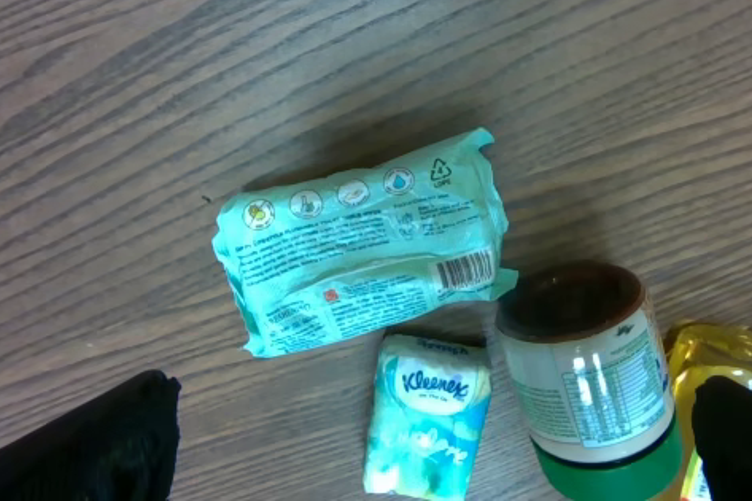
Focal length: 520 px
### Based on the hand-eye camera, up or down to aim at the green lid?
A: down
B: up
A

### How far is it, along the gripper's heading, from the fingertips to the green-lidded jar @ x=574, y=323?
A: 4.4 centimeters
B: 9.4 centimeters
B

### gap between jaw tips and the teal wipes pack @ x=433, y=390?
A: 9.8 centimeters
B: 6.7 centimeters
C: 14.4 centimeters
D: 21.2 centimeters
C

### Should you shift left or right to be lined up with the green-lidded jar?
A: right
B: left
A

